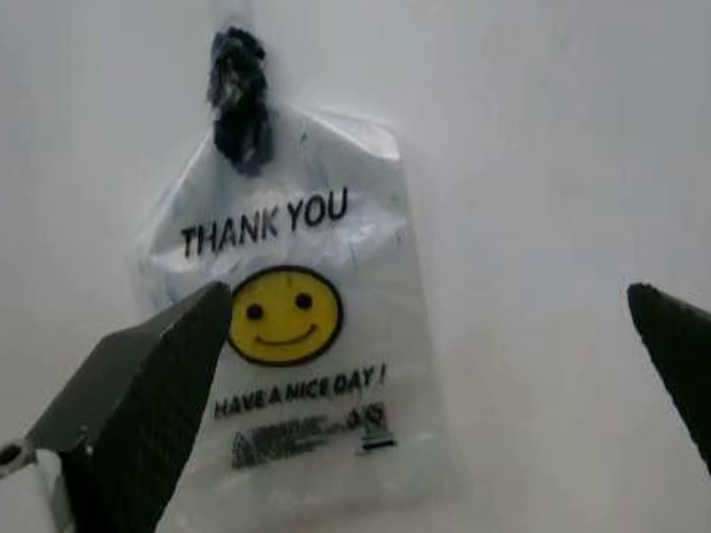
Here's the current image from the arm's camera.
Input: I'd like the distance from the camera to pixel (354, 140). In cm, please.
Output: approximately 50.1 cm
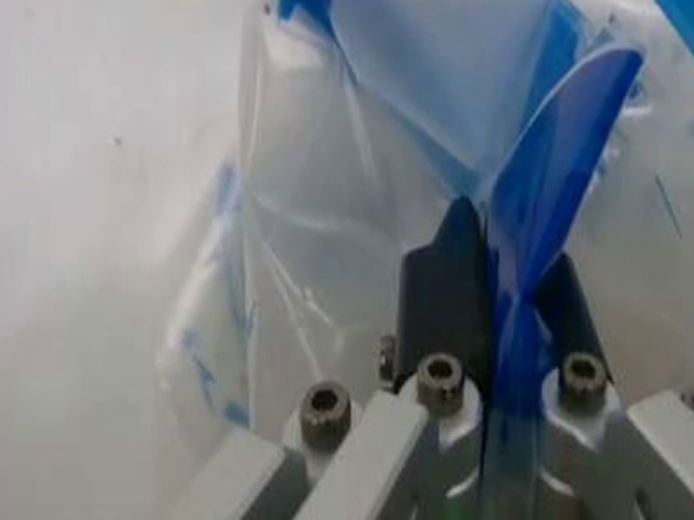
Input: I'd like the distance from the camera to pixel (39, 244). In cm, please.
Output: approximately 26.6 cm
